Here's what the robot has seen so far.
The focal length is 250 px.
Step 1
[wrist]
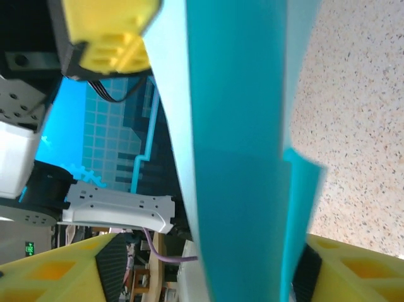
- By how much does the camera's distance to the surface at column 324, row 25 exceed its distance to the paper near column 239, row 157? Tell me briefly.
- by 0.294 m
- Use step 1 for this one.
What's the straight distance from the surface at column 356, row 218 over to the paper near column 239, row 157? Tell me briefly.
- Looks like 0.258 m.
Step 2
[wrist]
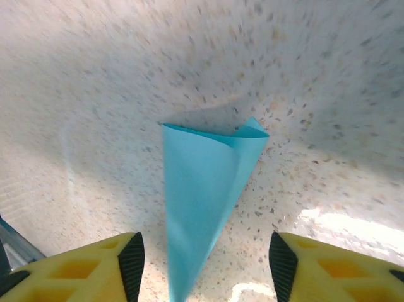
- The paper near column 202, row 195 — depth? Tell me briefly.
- About 0.170 m.
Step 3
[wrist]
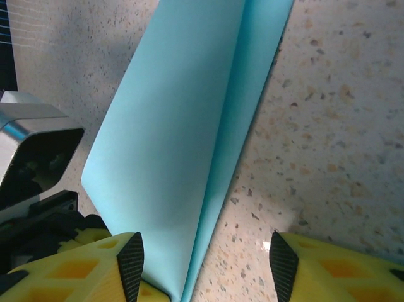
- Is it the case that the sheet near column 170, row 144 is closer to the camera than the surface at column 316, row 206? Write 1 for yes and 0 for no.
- 0
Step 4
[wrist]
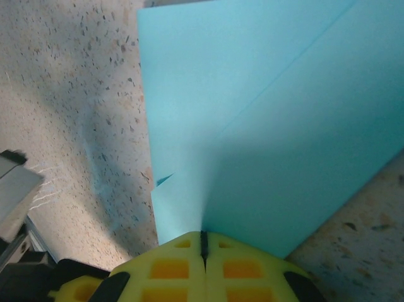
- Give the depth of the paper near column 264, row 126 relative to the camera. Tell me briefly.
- Roughly 0.063 m.
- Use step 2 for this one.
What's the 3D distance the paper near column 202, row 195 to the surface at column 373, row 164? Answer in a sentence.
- They're about 0.101 m apart.
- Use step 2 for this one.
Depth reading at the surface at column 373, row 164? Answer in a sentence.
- Its depth is about 0.110 m.
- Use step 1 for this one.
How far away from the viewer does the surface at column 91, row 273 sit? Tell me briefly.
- Looks like 0.066 m.
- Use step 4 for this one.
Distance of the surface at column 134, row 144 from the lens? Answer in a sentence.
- I'd say 0.111 m.
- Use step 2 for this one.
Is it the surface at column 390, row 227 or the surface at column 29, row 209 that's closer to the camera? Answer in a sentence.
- I'd say the surface at column 390, row 227.
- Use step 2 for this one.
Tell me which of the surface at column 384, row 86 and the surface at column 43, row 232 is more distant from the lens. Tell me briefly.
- Looks like the surface at column 43, row 232.
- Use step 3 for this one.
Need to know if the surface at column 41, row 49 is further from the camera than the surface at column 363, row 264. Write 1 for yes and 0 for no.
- 1
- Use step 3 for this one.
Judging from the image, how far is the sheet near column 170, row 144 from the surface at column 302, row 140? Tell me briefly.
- roughly 0.054 m
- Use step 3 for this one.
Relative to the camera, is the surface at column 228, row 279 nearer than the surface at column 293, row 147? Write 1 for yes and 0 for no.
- 0
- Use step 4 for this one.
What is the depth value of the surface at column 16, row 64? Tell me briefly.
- About 0.209 m from the camera.
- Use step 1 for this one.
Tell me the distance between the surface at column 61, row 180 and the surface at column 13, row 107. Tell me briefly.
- Best guess: 0.227 m.
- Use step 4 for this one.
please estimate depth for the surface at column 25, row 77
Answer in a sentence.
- It's roughly 0.202 m from the lens.
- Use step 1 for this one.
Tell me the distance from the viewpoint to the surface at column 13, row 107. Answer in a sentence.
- It's about 0.221 m away.
